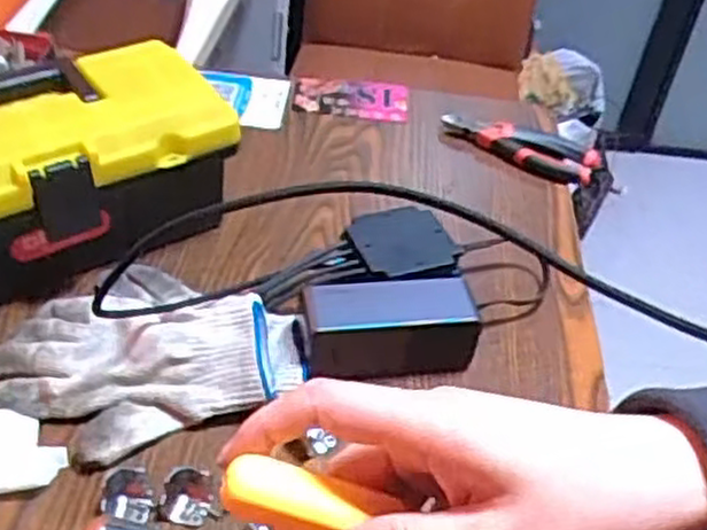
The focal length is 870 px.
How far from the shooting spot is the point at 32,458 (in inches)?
21.82

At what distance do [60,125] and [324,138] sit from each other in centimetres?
30.0

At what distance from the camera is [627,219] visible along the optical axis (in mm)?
1921

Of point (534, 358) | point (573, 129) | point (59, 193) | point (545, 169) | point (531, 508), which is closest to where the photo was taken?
point (531, 508)

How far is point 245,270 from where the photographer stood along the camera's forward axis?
717 mm

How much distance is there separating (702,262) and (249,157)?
4.523 ft

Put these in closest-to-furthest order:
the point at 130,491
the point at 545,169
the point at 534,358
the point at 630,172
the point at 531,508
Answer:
1. the point at 531,508
2. the point at 130,491
3. the point at 534,358
4. the point at 545,169
5. the point at 630,172

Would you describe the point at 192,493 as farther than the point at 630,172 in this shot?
No

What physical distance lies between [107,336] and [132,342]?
0.71 inches

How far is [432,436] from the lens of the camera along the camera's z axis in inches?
10.09

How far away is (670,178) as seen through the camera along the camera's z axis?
2.01 m

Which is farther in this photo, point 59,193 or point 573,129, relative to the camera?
point 573,129

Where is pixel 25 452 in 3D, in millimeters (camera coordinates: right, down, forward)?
(-213, 122, 555)

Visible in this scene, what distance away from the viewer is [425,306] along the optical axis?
0.63 meters

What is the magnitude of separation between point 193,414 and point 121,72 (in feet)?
0.89

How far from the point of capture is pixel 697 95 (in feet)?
6.63

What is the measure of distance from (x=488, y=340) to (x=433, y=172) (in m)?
0.22

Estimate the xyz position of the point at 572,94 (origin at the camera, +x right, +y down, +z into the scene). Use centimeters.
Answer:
(45.6, -35.4, 185.7)

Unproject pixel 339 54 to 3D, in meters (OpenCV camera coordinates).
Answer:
(-0.026, -0.365, 1.540)

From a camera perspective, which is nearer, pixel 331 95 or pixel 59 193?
pixel 59 193

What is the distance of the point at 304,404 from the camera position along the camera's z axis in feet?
0.88

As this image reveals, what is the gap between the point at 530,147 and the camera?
2.810ft

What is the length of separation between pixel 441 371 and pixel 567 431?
1.268 feet
